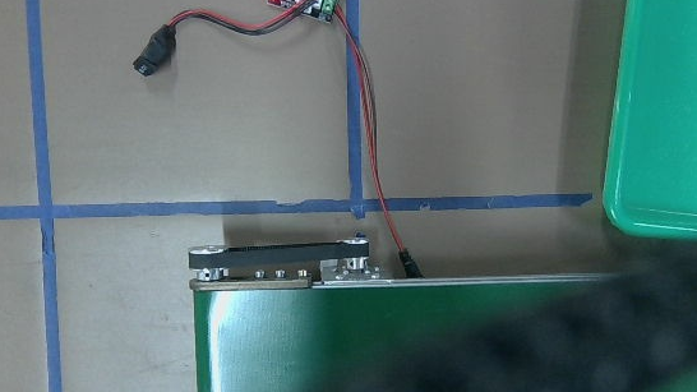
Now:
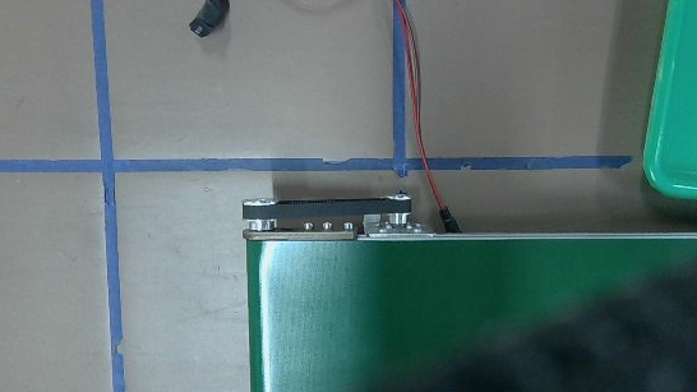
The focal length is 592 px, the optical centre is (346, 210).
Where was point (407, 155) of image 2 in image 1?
[364, 195]
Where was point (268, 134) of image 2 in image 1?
[219, 176]
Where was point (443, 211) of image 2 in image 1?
[403, 253]
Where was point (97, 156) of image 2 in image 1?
[35, 202]
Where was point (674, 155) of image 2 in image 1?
[634, 192]
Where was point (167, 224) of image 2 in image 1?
[111, 272]
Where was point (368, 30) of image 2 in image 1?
[321, 68]
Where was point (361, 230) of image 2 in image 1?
[317, 277]
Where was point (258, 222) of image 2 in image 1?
[206, 272]
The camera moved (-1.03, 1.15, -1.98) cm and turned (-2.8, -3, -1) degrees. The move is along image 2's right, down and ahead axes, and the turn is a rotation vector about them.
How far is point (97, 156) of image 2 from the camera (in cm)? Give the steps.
Same point in image 1: (35, 202)
Lens distortion: small
With the camera's turn undone = (35, 202) rotated by (2.8, 3, 1) degrees = (73, 169)
Parallax in x = 73 - 97 = -24 px
Pixels from centre = 73 - 346 = -273 px
Depth = (focal length * move right - pixels from centre * move ahead) / parallax = (592 * (-1.03) - (-273) * (-1.98)) / (-24) = (-609.76 - 540.54) / (-24) = -1150.3 / (-24) = 47.9 cm
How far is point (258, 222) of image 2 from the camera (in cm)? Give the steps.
Same point in image 1: (206, 272)
Lens distortion: small
With the camera's turn undone = (206, 272) rotated by (2.8, 3, 1) degrees = (238, 240)
Parallax in x = 238 - 258 = -20 px
Pixels from centre = 238 - 346 = -108 px
Depth = (focal length * move right - pixels from centre * move ahead) / parallax = (592 * (-1.03) - (-108) * (-1.98)) / (-20) = (-609.76 - 213.84) / (-20) = -823.6 / (-20) = 41.2 cm
